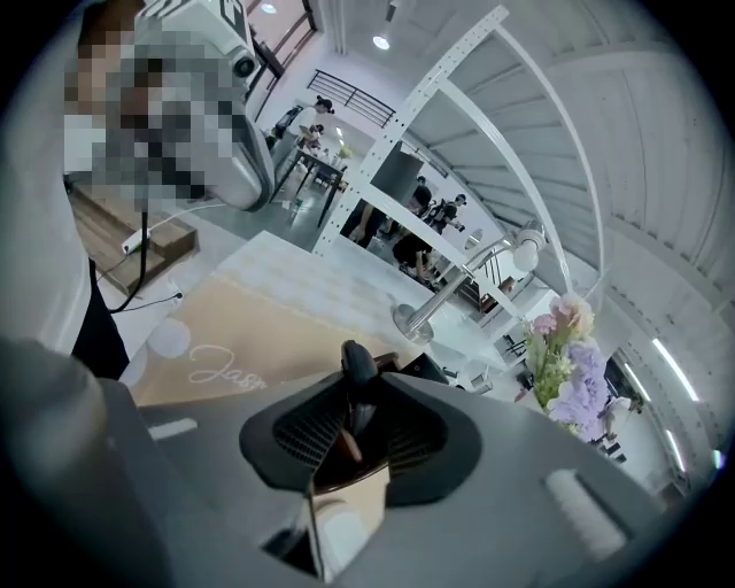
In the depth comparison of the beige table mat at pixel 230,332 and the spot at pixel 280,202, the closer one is the beige table mat at pixel 230,332.
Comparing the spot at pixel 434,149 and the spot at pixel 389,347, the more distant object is the spot at pixel 434,149.
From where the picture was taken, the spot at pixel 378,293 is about 60.0 centimeters away.
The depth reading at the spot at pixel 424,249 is 238.1 centimeters.
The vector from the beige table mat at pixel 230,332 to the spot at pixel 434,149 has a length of 122.3 centimeters.
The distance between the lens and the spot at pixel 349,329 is 38.7 centimeters.
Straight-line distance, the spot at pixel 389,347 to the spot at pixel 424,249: 222.9 centimeters.
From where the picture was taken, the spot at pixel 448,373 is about 104.8 centimeters away.
